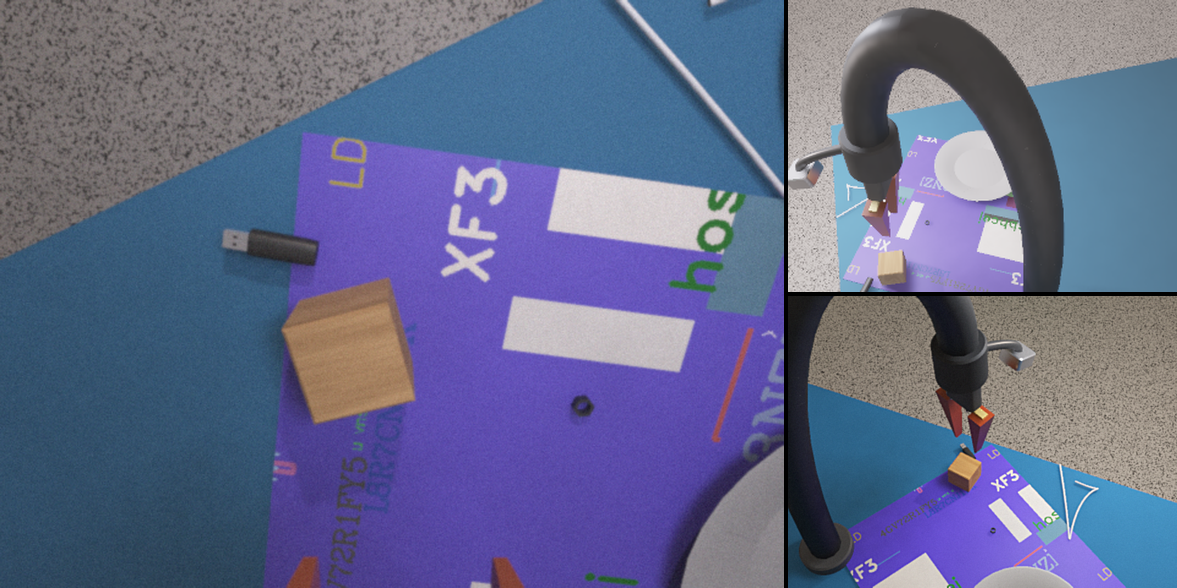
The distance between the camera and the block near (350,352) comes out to 22.8 centimetres.
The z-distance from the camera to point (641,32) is 23.8 centimetres.
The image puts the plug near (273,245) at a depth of 25.2 centimetres.
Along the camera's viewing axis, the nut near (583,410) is 28.2 centimetres out.
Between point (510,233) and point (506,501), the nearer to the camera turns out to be point (510,233).
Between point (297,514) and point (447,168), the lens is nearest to point (447,168).
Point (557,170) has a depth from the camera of 25.2 centimetres.
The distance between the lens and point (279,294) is 27.2 centimetres.
